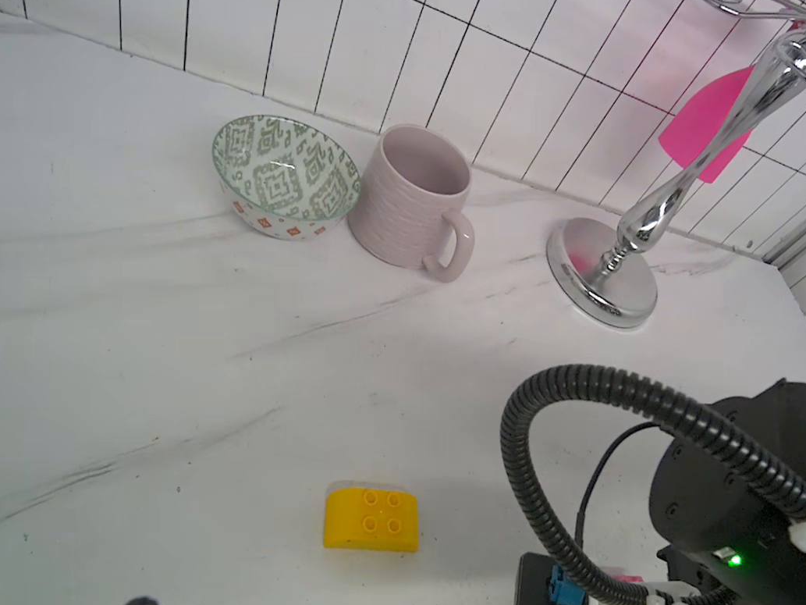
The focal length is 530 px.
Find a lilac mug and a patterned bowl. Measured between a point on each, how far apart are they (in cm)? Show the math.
Lilac mug: pixel (405, 217), depth ≈ 45.2 cm
Patterned bowl: pixel (291, 178), depth ≈ 45.9 cm
Difference in the image plane ≈ 10.6 cm
Depth difference = 45.9 − 45.2 = 0.7 cm
Straight-line distance = √(difference in the image plane² + depth difference²) = √(10.6² + 0.7²) = 10.6 cm
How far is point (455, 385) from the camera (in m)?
0.447
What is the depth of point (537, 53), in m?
0.580
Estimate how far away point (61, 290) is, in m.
0.344
